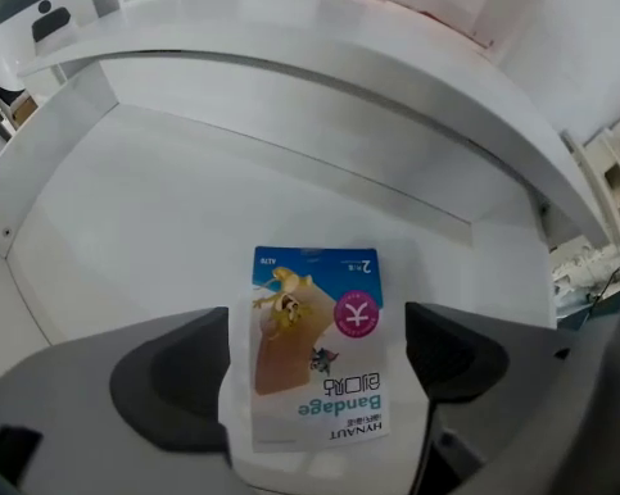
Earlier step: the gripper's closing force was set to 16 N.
Can you tell how far the spot at 320,85 is from the camera in centimetres? Answer in a sentence.
It's about 10.8 centimetres away.

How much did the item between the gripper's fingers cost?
The photo doesn't show a price, so I can't tell what it cost.

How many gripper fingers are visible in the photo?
Two gripper fingers are visible.

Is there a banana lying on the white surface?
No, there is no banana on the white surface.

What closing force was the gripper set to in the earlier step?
The gripper's closing force was set to 16 N.

